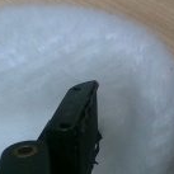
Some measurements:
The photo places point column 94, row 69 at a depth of 13.6 cm.
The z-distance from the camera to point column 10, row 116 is 14.0 cm.
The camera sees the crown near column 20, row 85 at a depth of 14.3 cm.
